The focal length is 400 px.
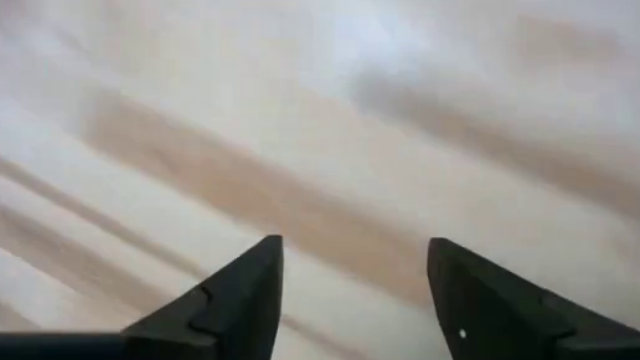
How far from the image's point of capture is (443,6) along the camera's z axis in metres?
0.220

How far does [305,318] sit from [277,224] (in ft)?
0.183

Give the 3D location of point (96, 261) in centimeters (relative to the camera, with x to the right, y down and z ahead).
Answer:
(-13.8, 5.0, 24.6)

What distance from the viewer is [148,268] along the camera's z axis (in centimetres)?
24.2

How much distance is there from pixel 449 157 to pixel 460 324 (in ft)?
0.474

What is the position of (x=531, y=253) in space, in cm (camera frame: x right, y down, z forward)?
(11.2, 3.9, 21.3)

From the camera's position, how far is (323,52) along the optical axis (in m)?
0.229

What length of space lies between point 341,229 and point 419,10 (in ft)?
0.419

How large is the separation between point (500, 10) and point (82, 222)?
272mm

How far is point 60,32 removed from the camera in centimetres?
25.1

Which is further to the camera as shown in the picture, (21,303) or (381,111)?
(21,303)

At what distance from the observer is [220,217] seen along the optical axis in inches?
9.30

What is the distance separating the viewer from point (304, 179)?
23.0cm

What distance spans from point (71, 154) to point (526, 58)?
0.271 meters

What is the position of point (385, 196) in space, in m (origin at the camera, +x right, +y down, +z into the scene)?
(0.036, 0.009, 0.224)

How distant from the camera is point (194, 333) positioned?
5.8 centimetres

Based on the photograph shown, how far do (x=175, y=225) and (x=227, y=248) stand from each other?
3.5cm

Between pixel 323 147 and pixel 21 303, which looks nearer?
pixel 323 147

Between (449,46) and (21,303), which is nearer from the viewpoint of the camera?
(449,46)

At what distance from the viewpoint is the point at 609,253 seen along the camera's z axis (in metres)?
0.208

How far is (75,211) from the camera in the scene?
0.816ft
